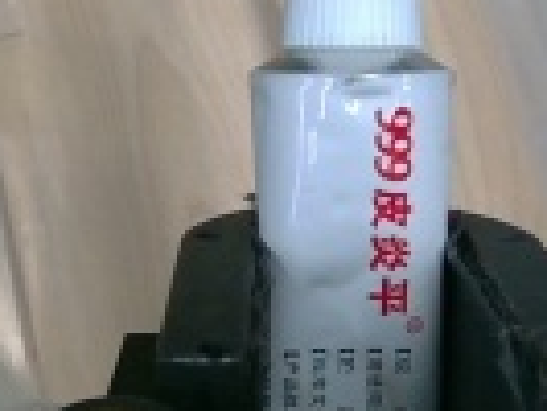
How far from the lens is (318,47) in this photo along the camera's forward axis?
9.7 cm

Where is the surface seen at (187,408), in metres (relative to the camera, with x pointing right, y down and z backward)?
(-0.007, 0.017, -0.076)

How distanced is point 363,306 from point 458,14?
210mm

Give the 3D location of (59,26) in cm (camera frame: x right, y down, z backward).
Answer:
(-6.6, -5.5, -27.9)

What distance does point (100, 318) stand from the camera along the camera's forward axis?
258mm

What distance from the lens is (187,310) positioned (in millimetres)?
83

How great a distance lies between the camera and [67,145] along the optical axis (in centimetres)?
27.0

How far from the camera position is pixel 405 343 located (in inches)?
3.69

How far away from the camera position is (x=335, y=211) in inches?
3.63

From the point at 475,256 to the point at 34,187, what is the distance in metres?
0.196

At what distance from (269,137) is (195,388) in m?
0.030

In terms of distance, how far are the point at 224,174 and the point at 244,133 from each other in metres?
0.014

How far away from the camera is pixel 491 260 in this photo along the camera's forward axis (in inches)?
3.61

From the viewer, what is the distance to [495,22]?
0.933 ft

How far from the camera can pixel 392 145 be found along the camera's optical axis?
91 mm

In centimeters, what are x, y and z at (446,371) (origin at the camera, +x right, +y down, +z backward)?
(1.9, 1.9, -9.9)
